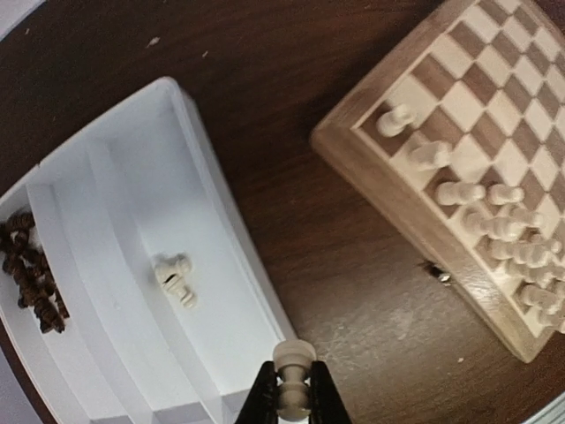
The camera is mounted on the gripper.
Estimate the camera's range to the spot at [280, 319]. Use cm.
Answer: 19.8 centimeters
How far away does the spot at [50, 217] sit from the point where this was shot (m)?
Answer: 0.208 meters
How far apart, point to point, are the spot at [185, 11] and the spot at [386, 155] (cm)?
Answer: 21.6 centimeters
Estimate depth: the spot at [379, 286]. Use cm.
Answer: 22.0 centimeters
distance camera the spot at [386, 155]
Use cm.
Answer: 19.0 centimeters
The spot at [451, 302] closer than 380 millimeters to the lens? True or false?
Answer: true
